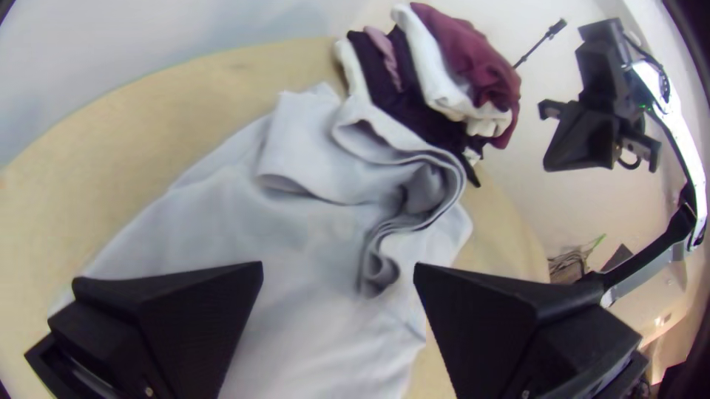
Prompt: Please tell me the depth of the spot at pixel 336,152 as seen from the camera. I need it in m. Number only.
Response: 0.19

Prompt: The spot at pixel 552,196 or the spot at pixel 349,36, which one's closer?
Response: spot at pixel 349,36

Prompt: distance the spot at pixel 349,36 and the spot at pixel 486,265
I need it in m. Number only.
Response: 0.39

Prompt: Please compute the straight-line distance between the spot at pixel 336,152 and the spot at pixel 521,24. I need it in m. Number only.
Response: 1.13

